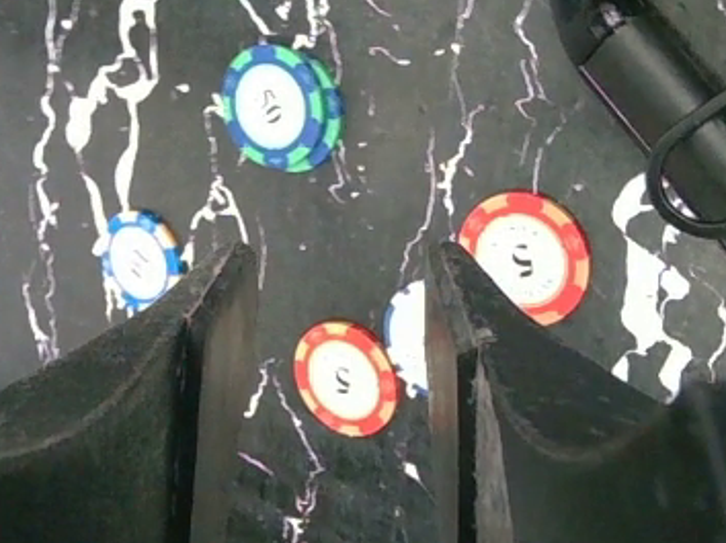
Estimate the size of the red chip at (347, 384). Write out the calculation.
Physical size ≈ 4.0 cm
Endpoints: (318, 325), (372, 433)
Apparent size = √((372 − 318)² + (433 − 325)²) = 121 px
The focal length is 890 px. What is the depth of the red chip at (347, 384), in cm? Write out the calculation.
Distance = focal length × physical size / apparent size = 890 × 4.0 / 121 = 29.4 cm
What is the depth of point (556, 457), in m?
0.05
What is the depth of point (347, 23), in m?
0.27
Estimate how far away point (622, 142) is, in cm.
23.7
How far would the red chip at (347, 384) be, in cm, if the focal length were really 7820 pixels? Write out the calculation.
Distance = focal length × physical size / apparent size = 7820 × 4.0 / 121 = 258.5 cm
